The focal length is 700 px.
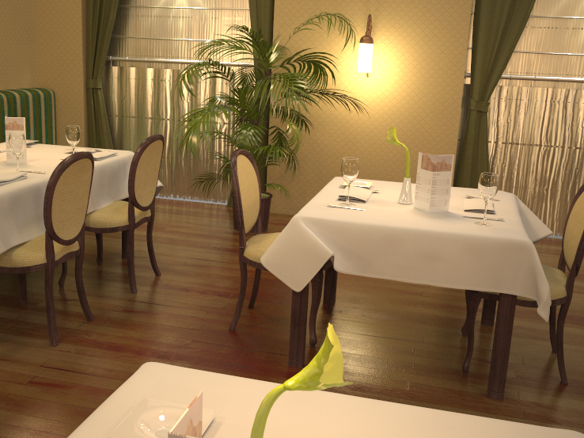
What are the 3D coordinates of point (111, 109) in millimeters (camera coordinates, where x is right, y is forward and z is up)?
(-1782, 6850, 1081)

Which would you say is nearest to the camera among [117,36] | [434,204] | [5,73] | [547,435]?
[547,435]

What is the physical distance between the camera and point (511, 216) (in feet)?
11.1

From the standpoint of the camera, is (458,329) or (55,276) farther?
(55,276)

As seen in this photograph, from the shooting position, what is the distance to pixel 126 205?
171 inches

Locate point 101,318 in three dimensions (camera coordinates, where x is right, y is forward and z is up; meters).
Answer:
(-1.05, 3.83, -0.55)

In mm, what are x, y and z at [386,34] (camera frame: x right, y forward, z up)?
(794, 5948, 1554)

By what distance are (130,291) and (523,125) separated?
12.0 feet

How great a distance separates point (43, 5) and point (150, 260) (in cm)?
341

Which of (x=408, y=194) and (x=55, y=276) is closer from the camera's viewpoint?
(x=408, y=194)

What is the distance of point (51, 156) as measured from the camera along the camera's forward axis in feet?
14.5

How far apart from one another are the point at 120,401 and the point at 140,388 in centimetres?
7

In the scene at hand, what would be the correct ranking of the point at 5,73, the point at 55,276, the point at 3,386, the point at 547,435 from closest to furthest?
1. the point at 547,435
2. the point at 3,386
3. the point at 55,276
4. the point at 5,73

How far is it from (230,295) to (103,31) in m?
3.43

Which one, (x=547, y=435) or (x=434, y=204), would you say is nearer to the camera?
(x=547, y=435)

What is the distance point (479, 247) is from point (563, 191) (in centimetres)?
344

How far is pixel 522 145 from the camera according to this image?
6076 millimetres

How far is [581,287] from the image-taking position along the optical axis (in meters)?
4.85

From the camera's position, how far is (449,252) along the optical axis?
120 inches

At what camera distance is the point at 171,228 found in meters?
5.77

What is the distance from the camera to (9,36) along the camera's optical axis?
6215 mm

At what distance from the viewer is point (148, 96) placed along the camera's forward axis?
673 centimetres

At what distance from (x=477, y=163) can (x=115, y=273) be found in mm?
3213
